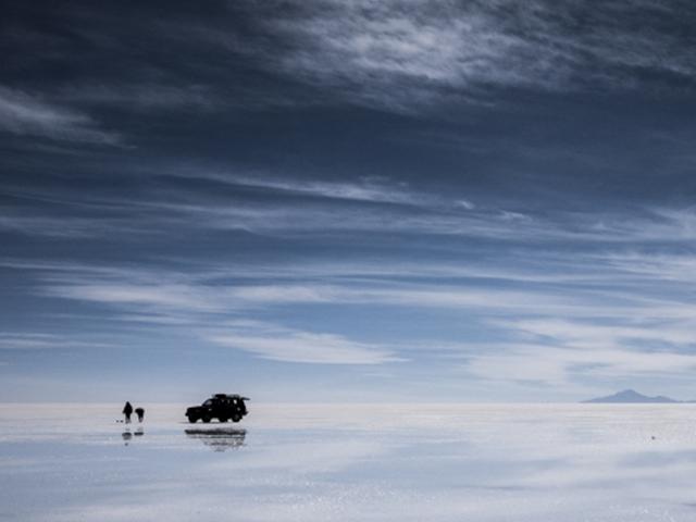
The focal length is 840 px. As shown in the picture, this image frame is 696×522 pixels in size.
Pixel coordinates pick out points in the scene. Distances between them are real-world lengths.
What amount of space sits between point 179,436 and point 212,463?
1971 centimetres

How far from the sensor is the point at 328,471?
92.2ft

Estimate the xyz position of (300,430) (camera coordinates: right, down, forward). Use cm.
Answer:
(-342, 1224, 6081)

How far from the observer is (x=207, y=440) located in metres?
44.6

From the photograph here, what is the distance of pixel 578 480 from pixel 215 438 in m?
25.4

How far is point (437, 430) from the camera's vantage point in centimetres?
6150

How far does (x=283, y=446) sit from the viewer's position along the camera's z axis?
40.9 metres

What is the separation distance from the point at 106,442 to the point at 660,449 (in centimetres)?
2795

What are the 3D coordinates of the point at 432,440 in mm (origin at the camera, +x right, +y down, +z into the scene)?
(4662, 9955, 46469)

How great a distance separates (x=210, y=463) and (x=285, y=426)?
3752 centimetres

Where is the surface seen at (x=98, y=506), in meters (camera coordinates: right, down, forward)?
(-5.99, 5.88, 20.16)

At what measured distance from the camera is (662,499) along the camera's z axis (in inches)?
854

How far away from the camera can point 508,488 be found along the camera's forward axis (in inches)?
937

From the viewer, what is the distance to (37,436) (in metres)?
49.8

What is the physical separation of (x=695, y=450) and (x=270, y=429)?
3219 centimetres

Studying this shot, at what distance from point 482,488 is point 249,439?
2470 centimetres

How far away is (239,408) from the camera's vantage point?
7188 centimetres

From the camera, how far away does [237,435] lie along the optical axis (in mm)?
50812
